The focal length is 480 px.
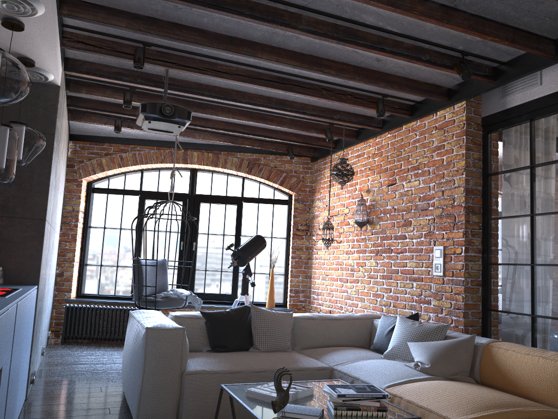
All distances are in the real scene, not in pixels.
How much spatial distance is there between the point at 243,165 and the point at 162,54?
2.99 meters

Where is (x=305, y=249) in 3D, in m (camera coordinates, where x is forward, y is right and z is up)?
(6.71, 0.37, -0.51)

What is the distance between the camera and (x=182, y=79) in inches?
174

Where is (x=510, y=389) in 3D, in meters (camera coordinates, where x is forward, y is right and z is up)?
(3.02, 1.45, -1.10)

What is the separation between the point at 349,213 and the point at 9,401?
407cm

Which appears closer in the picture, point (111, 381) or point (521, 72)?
point (521, 72)

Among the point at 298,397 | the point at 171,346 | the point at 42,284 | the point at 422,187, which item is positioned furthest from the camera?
the point at 422,187

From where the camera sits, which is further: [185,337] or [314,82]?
[314,82]

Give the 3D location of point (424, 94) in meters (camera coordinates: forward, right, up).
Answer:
(4.17, 1.26, 1.02)

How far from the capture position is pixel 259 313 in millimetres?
3920

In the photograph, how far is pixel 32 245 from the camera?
3.68 meters

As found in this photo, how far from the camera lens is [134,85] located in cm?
429

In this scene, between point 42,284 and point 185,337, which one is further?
point 42,284

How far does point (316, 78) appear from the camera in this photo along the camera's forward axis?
167 inches

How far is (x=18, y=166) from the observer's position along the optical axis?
3.36 m

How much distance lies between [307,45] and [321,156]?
2.95 meters

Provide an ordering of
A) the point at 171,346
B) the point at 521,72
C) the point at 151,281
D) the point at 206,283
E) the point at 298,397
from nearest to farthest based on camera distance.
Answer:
the point at 298,397
the point at 171,346
the point at 521,72
the point at 151,281
the point at 206,283

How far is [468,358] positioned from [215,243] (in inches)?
1636

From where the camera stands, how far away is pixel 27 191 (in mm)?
3695

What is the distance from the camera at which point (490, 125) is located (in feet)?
13.6

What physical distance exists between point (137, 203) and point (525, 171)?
138 ft

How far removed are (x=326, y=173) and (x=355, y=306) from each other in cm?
186

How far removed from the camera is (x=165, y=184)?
44.0 meters
